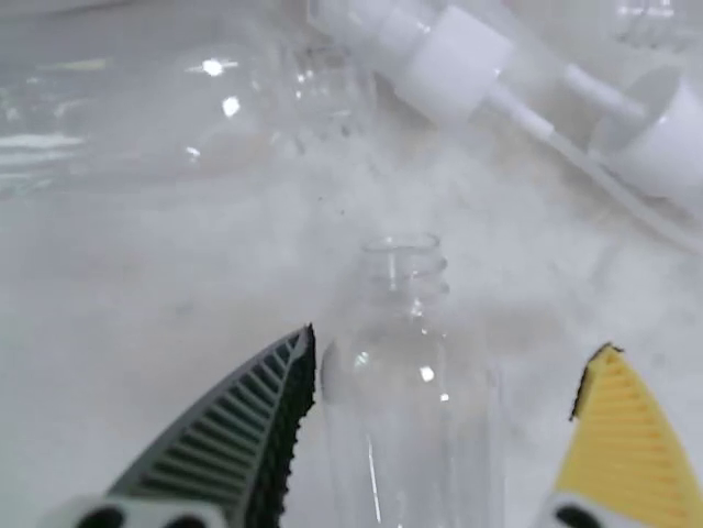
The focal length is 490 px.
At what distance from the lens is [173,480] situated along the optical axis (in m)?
0.08

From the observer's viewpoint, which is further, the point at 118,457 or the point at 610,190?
the point at 118,457

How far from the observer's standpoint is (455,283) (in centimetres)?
13.4

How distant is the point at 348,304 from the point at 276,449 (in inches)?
2.04

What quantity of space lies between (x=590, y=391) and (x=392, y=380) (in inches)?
1.95

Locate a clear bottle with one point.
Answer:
[405, 375]

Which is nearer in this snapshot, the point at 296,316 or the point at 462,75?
the point at 462,75

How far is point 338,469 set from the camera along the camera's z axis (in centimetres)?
14.4

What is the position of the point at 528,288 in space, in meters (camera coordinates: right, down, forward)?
(0.047, 0.006, 0.133)

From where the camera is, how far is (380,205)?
5.21 inches

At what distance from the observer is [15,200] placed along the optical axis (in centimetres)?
14.1

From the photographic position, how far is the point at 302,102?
0.421ft

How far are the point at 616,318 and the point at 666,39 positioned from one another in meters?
0.07

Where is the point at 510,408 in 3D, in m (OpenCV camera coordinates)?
(0.044, 0.040, 0.141)

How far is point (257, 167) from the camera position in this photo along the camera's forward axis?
13.3 cm

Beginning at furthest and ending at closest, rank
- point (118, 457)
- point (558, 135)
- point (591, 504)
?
1. point (118, 457)
2. point (558, 135)
3. point (591, 504)

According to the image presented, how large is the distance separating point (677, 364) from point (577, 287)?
35mm

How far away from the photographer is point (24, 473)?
161mm
